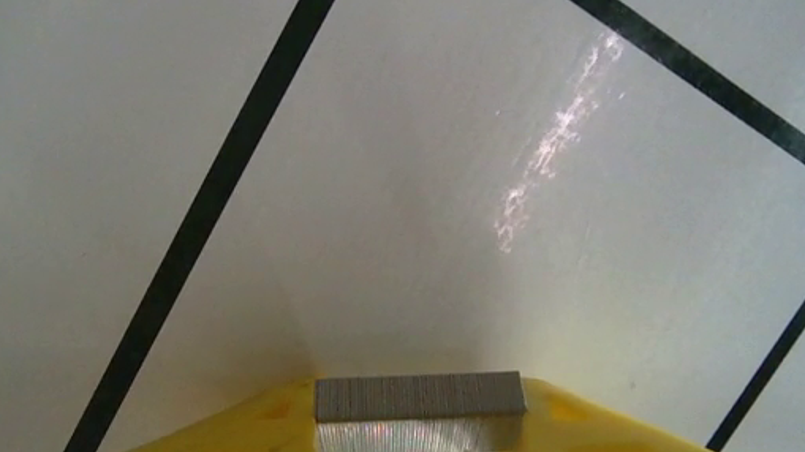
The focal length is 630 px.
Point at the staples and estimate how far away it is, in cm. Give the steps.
Pixel: (421, 418)
Endpoints: (315, 419), (525, 412)
Size in the image = √((525 − 315)² + (419 − 412)²) = 210 px
Real size ≈ 2.7 cm
Depth = focal length × real size ÷ size in the image = 630 × 2.7 ÷ 210 = 8.1 cm
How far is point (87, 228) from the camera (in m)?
0.080
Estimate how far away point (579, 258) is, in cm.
9.8
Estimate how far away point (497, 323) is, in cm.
9.8
